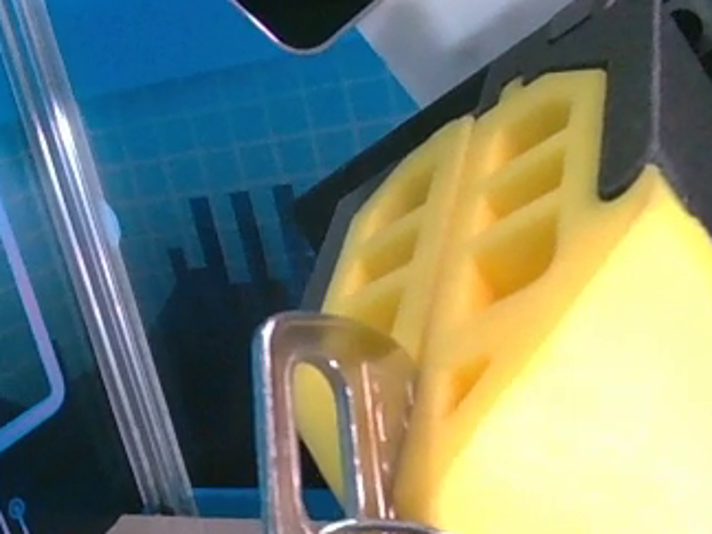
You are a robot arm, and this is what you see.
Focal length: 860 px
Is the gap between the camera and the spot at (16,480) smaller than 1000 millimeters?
Yes.

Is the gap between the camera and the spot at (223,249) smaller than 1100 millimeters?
Yes.

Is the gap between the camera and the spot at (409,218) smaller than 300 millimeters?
Yes.

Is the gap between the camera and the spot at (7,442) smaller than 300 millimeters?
No.

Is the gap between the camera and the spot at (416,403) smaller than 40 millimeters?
No.

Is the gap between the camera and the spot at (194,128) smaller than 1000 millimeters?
Yes.

